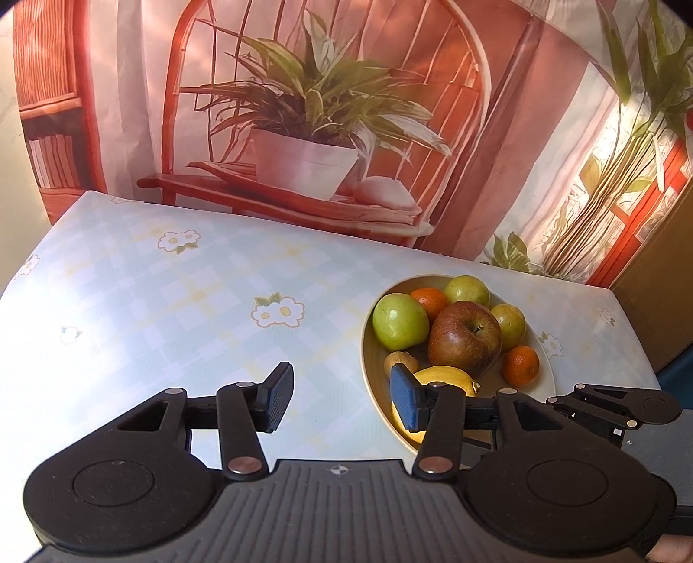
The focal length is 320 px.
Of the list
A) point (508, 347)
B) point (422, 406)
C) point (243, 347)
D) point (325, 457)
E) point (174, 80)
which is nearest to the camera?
point (422, 406)

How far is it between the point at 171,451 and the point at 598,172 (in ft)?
1.975

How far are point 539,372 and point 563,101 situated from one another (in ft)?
1.156

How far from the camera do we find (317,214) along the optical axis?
454 millimetres

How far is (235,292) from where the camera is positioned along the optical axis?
27.9 centimetres

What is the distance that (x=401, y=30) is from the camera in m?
0.260

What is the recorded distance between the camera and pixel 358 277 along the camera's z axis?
0.324 meters

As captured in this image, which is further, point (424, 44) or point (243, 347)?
point (424, 44)

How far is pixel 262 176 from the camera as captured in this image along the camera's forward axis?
16.46 inches

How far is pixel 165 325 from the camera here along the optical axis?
23.9cm

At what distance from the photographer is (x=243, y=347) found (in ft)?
0.805

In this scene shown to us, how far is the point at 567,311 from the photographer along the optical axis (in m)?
0.372

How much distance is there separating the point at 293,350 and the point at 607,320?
1.593 ft

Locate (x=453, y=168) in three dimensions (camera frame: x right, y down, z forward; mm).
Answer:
(156, -168, 399)

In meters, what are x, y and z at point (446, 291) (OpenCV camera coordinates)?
(0.101, -0.001, 0.294)

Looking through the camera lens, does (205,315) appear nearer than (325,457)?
No

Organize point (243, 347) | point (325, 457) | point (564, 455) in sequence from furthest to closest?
point (243, 347) > point (325, 457) > point (564, 455)

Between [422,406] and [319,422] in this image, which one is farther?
[319,422]

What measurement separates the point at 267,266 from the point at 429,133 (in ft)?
0.844

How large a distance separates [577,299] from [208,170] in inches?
23.04

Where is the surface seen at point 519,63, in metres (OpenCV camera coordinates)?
(0.218, -0.277, 0.272)

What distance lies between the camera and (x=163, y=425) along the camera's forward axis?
2.77 inches

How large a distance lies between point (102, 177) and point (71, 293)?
0.272 m
